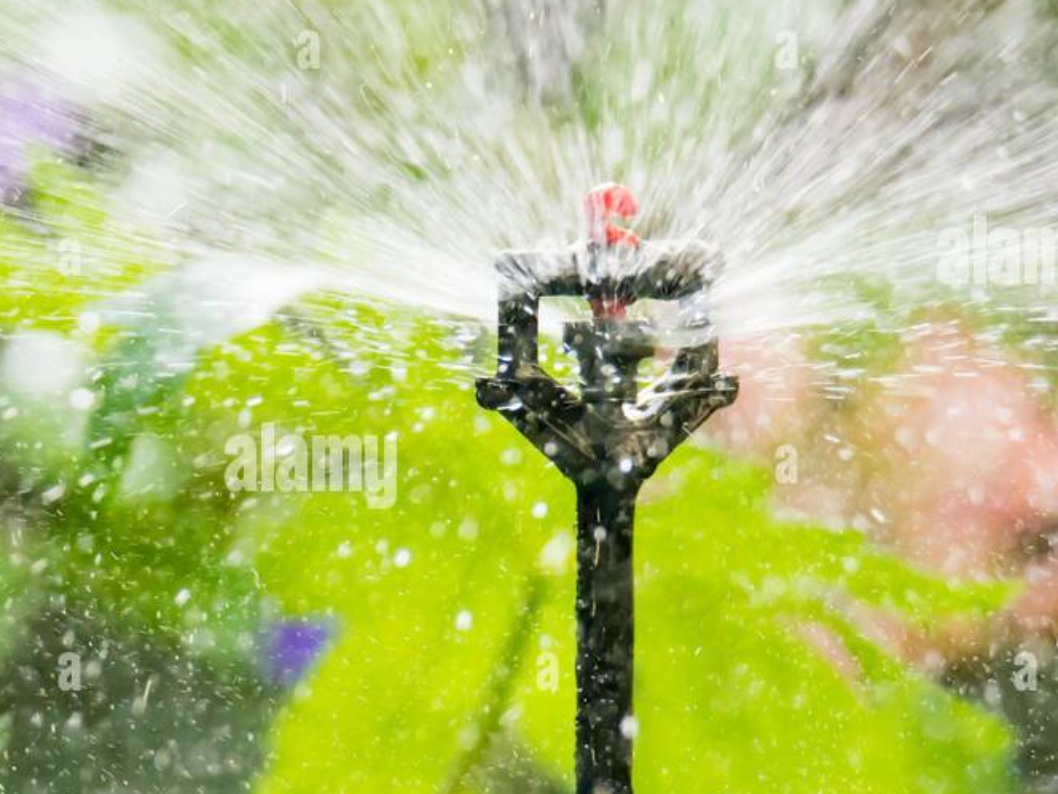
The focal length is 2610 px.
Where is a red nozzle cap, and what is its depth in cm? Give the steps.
Pixel: (609, 231)
Opposite edges: (607, 316), (612, 180)
Size in the image = sqrt((612 - 607)^2 + (316 - 180)^2) = 136 px
Physical size: about 1.7 cm
Depth = focal length * physical size / size in the image = 2610 * 1.7 / 136 = 32.6 cm
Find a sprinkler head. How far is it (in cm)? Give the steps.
Pixel: (607, 348)
Opposite edges: (601, 480), (615, 185)
Size in the image = sqrt((615 - 601)^2 + (480 - 185)^2) = 295 px
Physical size: about 3.6 cm
Depth = focal length * physical size / size in the image = 2610 * 3.6 / 295 = 31.9 cm
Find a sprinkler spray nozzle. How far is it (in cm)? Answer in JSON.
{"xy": [609, 483], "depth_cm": 30.6}
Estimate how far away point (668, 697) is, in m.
0.49
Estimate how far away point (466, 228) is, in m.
0.48
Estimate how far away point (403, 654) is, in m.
0.48
